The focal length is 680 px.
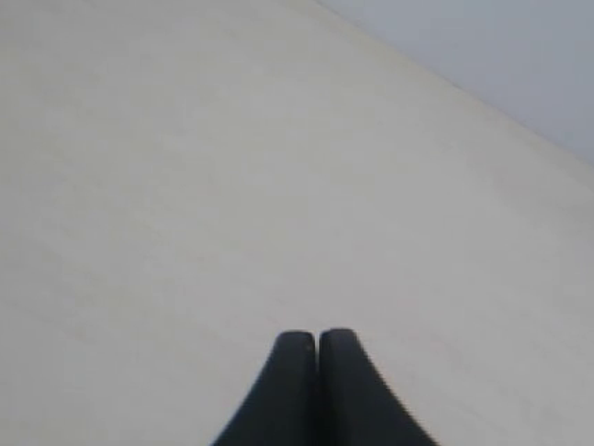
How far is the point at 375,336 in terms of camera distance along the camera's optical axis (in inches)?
14.71

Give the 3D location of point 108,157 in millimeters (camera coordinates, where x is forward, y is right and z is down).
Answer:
(365, -100, -35)

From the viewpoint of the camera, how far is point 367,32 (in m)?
0.63

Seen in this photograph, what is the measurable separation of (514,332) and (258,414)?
0.38m

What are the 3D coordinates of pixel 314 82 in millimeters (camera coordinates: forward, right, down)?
(524, 13, -109)

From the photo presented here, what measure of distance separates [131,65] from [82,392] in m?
0.22

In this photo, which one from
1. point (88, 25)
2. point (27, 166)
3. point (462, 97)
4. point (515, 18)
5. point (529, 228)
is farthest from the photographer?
point (462, 97)

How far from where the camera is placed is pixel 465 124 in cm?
60.6

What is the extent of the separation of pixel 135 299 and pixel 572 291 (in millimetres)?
338

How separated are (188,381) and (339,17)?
1.384 ft

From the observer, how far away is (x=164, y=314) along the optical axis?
31.7 centimetres

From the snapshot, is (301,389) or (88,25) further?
(88,25)

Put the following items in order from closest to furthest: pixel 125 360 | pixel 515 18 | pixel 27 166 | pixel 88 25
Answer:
pixel 125 360, pixel 27 166, pixel 88 25, pixel 515 18

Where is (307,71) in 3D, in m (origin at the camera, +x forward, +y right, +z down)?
(0.530, 0.008, -0.118)

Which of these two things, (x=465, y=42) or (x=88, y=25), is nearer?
(x=88, y=25)

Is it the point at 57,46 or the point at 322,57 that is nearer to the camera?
the point at 57,46

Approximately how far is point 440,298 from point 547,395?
0.08 m

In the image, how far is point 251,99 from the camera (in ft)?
1.53

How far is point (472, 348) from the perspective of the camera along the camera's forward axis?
40.8 centimetres

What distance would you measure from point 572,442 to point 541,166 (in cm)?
30.0

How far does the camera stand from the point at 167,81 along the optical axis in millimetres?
434

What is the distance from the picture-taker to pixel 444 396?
1.213 ft

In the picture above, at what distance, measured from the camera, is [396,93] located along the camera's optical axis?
0.58 meters
